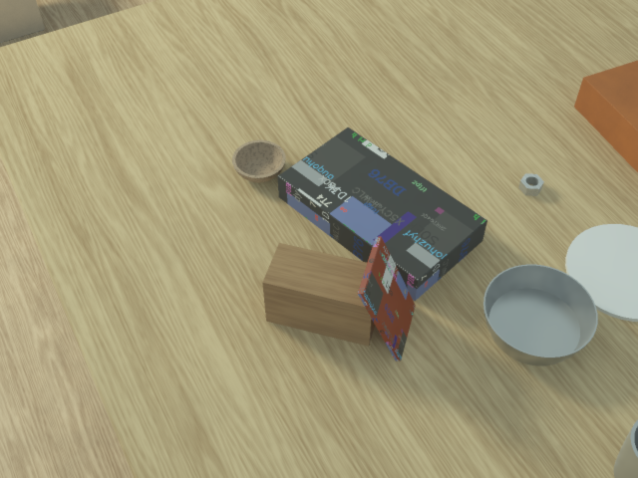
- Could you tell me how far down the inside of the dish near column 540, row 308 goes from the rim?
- 0.9 inches
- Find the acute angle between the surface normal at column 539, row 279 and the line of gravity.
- 72 deg
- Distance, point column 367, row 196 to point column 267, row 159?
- 4.9 inches
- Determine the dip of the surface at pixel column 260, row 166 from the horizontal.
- 0 deg
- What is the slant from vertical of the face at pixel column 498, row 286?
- 16 deg
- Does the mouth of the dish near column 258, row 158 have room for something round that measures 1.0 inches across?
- Yes
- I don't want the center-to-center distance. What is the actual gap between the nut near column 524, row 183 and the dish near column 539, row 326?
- 4.1 inches
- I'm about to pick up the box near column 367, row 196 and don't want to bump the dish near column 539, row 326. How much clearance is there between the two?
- 1.6 inches
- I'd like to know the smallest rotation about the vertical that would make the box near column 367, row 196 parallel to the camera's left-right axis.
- 45 deg
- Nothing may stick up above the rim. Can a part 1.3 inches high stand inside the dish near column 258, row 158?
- No
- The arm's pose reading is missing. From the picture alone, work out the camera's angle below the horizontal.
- 51 deg
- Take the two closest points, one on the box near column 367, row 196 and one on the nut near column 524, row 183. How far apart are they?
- 2.9 inches
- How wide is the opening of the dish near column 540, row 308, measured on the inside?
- 3.5 inches
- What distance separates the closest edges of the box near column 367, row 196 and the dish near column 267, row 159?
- 0.5 inches
